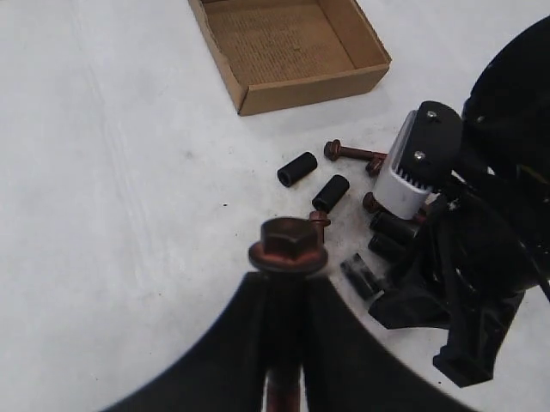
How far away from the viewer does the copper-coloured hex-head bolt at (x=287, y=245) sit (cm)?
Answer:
10.1
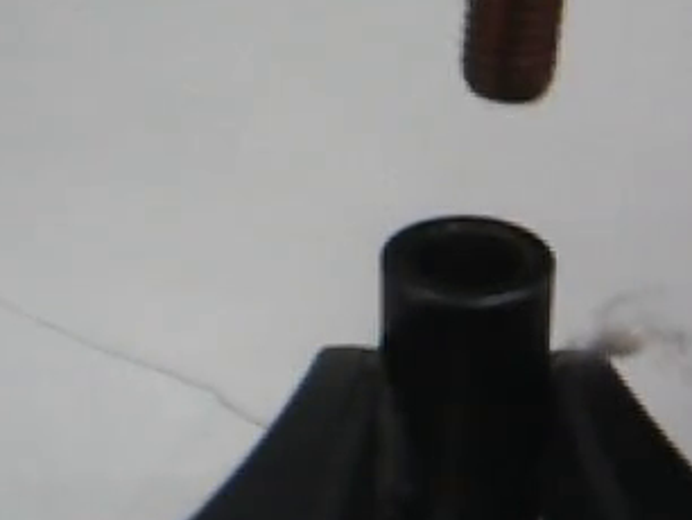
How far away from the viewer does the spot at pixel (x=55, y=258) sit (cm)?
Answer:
81.2
